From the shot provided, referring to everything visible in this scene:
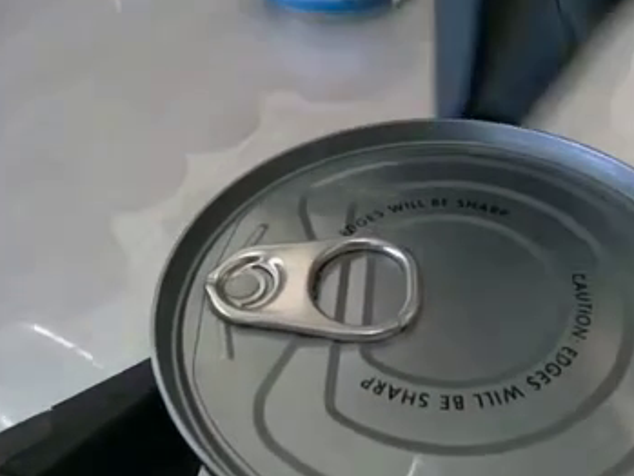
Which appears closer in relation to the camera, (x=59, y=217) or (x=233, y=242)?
(x=233, y=242)

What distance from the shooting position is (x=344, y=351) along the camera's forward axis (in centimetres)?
8.5

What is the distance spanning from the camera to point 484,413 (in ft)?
0.25

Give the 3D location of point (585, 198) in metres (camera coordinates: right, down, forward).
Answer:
(0.046, -0.007, 0.095)

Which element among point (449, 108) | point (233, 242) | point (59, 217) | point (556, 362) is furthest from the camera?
point (59, 217)

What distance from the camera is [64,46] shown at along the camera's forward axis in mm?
287

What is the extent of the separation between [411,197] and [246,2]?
22.9 cm

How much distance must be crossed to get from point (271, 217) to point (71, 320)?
102 mm

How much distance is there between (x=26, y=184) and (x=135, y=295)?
0.240 feet

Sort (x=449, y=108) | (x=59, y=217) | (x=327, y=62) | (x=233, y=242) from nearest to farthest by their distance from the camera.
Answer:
(x=233, y=242) < (x=449, y=108) < (x=59, y=217) < (x=327, y=62)

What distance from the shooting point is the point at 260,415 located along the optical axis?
0.08 metres

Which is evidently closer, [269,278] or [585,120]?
[269,278]

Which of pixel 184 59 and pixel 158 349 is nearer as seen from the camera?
pixel 158 349

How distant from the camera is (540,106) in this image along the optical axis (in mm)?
120

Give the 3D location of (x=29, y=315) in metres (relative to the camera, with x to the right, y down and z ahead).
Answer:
(-0.083, 0.023, 0.182)

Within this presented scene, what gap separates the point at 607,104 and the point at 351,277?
17.4cm

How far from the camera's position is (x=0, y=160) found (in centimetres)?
23.4

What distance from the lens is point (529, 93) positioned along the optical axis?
4.67 inches

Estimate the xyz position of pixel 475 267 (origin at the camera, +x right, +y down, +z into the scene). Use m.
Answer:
(0.025, 0.005, 0.091)

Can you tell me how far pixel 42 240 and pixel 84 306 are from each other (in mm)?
35

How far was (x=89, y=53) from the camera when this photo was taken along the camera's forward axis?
280mm

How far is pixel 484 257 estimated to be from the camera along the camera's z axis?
0.303 ft

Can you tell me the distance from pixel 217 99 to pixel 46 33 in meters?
0.11
